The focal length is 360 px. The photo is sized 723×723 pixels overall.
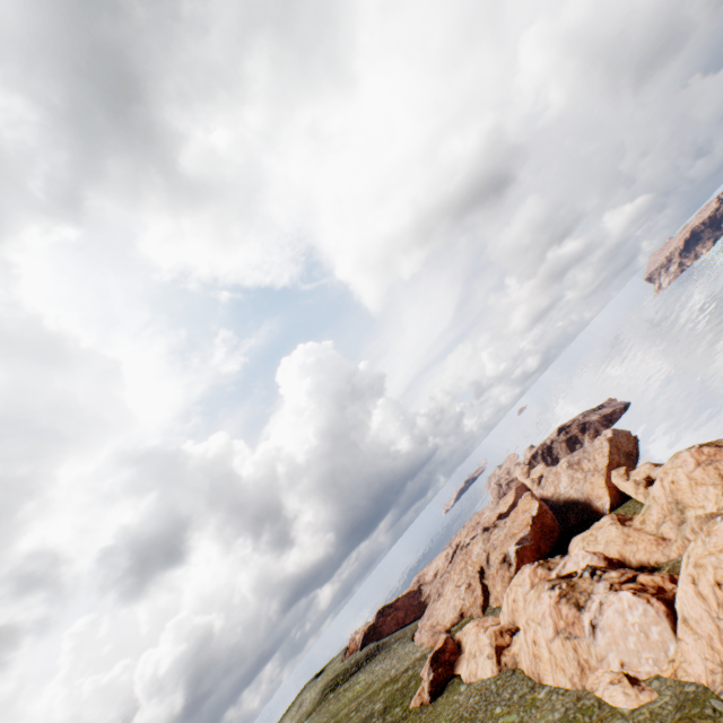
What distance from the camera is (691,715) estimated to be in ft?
65.5

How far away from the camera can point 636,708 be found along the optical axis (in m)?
23.3

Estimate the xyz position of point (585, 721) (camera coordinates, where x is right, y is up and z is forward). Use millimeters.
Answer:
(15488, -24852, 24969)

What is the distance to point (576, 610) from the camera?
1244 inches

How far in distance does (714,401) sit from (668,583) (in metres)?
62.0

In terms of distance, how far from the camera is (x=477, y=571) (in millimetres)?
72750

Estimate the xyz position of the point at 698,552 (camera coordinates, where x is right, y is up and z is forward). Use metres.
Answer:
(23.39, -13.28, 25.08)

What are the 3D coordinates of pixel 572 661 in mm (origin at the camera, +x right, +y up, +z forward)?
(17858, -25422, 30641)

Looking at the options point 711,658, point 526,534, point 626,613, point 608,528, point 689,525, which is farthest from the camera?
point 526,534

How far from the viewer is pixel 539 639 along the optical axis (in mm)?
34094

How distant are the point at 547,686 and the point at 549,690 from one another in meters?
0.84

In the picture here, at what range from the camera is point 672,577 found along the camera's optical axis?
29.7m

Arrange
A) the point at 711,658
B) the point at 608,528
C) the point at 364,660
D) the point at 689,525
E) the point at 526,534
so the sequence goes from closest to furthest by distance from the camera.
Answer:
the point at 711,658 → the point at 689,525 → the point at 608,528 → the point at 526,534 → the point at 364,660

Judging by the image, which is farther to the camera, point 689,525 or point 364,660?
point 364,660

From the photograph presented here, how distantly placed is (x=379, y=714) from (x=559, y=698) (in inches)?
1241

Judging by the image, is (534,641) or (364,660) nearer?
(534,641)

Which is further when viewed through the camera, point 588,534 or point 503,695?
point 588,534

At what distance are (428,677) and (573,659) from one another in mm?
25952

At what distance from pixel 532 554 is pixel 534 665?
34495mm

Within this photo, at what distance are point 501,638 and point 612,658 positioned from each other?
18725 mm

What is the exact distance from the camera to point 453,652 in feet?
174

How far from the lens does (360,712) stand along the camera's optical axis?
2098 inches

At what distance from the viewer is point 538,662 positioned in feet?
111
